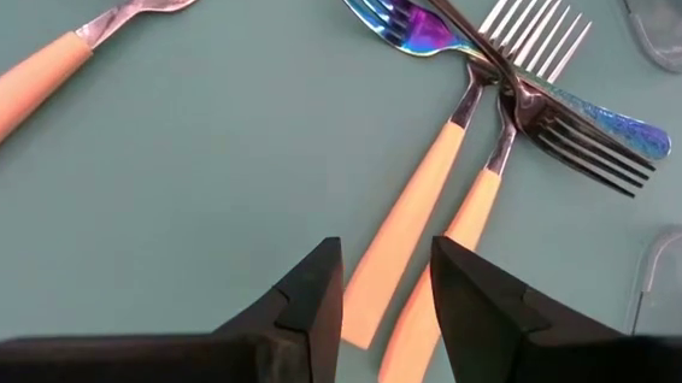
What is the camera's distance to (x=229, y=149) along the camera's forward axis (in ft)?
0.57

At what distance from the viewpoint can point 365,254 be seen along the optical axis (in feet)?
0.58

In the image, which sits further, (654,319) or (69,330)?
(654,319)

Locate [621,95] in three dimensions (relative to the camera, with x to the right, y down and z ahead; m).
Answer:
(0.155, -0.053, 0.215)

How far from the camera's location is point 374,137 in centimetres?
18.6

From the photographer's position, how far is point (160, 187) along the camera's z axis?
16.7 centimetres

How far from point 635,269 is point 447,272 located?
180 millimetres

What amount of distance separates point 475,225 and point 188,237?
0.13 metres

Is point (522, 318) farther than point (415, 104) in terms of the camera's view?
No

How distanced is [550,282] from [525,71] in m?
0.11

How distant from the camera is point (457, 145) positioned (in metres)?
0.19

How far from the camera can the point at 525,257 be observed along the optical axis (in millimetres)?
195

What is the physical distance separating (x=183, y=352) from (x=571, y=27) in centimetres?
24.9

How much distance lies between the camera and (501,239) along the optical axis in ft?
0.64

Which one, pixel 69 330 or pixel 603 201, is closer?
pixel 69 330

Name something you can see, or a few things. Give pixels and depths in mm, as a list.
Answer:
- iridescent fork (400,24): 192 mm
- dark fork (587,155): 206 mm

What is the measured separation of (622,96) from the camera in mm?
215

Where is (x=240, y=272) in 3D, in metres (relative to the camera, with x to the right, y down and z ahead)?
(-0.044, 0.035, 0.169)
